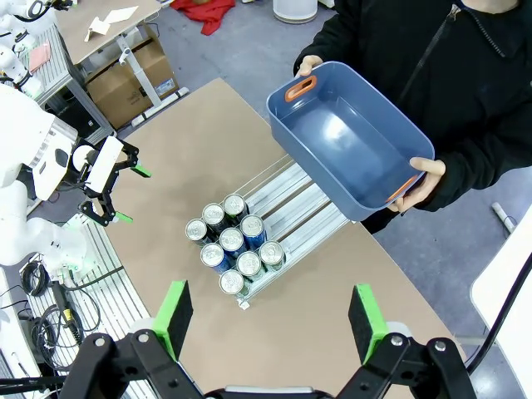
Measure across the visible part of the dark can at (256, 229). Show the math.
Real span ≈ 4.6 cm
Endpoints: (244, 235), (264, 227)
Span in the image = √((264 - 244)² + (235 - 227)²) = 22 px
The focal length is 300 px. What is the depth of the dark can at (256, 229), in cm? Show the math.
Distance = focal length · real span / span in the image = 300 · 4.6 / 22 = 62.7 cm
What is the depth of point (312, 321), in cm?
69.6
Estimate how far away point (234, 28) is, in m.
2.318
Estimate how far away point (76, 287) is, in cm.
86.1
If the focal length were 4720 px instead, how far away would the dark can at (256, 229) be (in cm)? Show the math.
Distance = focal length · real span / span in the image = 4720 · 4.6 / 22 = 986.9 cm
